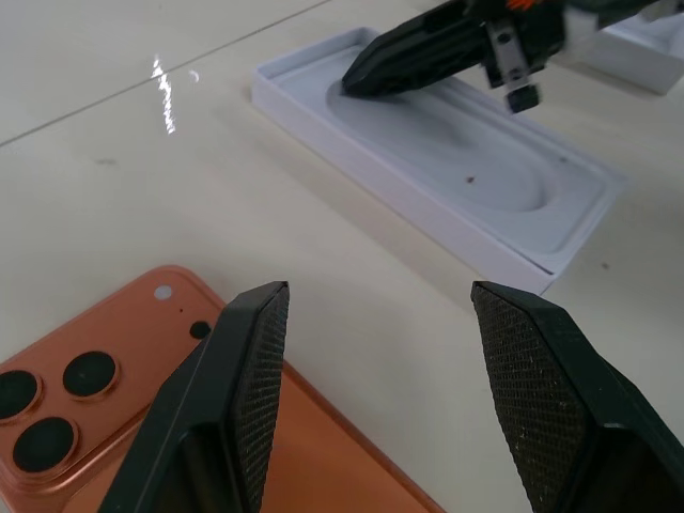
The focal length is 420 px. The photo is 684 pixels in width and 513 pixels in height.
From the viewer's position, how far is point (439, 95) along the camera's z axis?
245 millimetres

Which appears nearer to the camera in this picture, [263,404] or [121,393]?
[263,404]

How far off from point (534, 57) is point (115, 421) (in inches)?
8.72

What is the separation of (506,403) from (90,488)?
4.34 inches

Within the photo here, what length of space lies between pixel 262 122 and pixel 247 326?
0.177 meters

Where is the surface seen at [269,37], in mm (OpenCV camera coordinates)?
(-48, -146, 276)

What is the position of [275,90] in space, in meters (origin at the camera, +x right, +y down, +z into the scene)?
(-0.035, -0.087, 0.217)

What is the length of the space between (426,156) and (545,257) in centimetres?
8.2

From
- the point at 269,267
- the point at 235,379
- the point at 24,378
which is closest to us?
the point at 235,379

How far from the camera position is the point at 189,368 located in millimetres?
70

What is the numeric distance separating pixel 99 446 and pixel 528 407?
0.366 ft

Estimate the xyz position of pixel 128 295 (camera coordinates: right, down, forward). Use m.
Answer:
(-0.073, 0.013, 0.143)

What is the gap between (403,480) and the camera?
0.119 meters

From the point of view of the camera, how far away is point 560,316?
0.076 m

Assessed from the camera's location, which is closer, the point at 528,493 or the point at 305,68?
the point at 528,493

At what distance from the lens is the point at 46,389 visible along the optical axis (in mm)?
122

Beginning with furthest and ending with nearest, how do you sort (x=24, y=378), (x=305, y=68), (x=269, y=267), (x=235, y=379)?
(x=305, y=68) > (x=269, y=267) > (x=24, y=378) > (x=235, y=379)

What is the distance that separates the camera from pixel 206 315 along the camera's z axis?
14.1cm

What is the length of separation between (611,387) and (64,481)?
13.0cm

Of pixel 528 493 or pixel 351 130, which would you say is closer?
pixel 528 493

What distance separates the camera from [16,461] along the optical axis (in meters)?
0.109

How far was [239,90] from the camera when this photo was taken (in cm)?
23.8

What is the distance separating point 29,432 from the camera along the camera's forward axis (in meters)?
0.114
